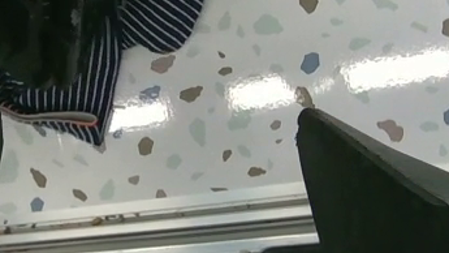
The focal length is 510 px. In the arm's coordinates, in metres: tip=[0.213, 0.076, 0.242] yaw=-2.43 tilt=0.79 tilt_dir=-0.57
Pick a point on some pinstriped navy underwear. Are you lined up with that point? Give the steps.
Pinstriped navy underwear: pixel (152, 12)
Where the gripper would land if it went straight down: (241, 44)
Offset right in the picture ≈ -0.059 m
Offset up in the picture ≈ 0.023 m
Picture right, in the arm's axes = (cos(yaw), sin(yaw)) = (cos(-2.43), sin(-2.43)) = (-0.757, -0.653)
Picture up, in the arm's axes = (-sin(yaw), cos(yaw)) = (0.653, -0.757)
Move = offset right · picture right + offset up · picture up = -0.059 · (-0.757, -0.653) + 0.023 · (0.653, -0.757) = (0.060, 0.021) m
New position = tip + move = (0.213, 0.076) + (0.060, 0.021) = (0.273, 0.097) m
Distance to move = √(0.060² + 0.021²) = 0.064 m
Lined up (within 0.02 m)? 0.064 ≥ 0.02, so no
